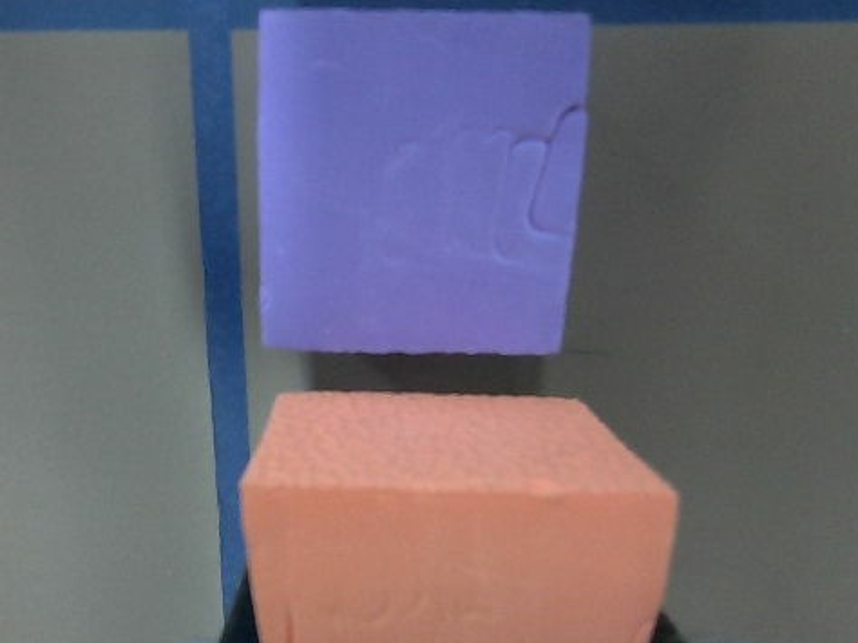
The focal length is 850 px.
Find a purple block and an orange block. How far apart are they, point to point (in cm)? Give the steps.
Purple block: pixel (422, 178), depth ≈ 14.9 cm
Orange block: pixel (457, 604), depth ≈ 11.7 cm
Offset across the image ≈ 6.7 cm
Depth offset = 14.9 - 11.7 = 3.2 cm
Straight-line distance = sqrt(offset across the image^2 + depth offset^2) = sqrt(6.7^2 + 3.2^2) = 7.4 cm
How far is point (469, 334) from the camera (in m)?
0.157
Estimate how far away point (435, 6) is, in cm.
19.7
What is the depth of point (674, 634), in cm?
12.0
